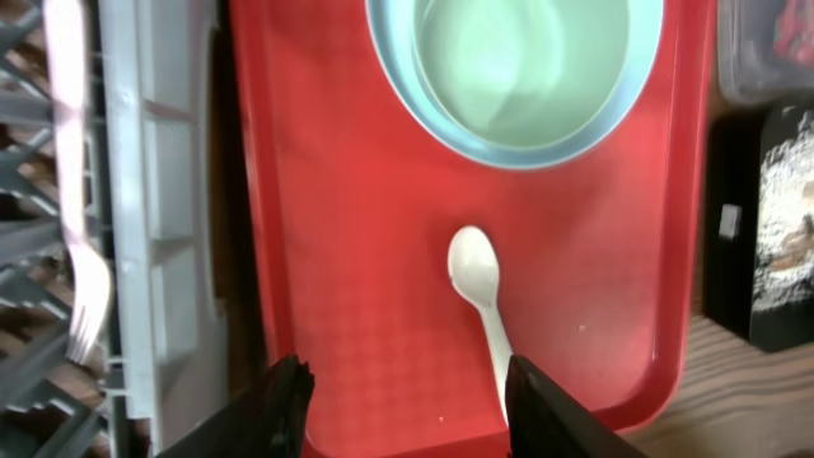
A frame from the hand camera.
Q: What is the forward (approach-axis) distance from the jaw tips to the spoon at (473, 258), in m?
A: roughly 0.16 m
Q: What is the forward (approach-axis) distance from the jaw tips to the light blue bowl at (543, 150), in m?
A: roughly 0.18 m
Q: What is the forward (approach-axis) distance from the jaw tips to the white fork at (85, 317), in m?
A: roughly 0.08 m
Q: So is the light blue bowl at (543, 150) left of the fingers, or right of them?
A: right
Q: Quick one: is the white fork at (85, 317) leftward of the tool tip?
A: yes
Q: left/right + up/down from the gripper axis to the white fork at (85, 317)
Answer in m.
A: left by 0.15 m and down by 0.05 m
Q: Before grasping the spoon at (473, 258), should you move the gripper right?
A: yes
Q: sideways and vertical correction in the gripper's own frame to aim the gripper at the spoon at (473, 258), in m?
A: right by 0.04 m and down by 0.06 m
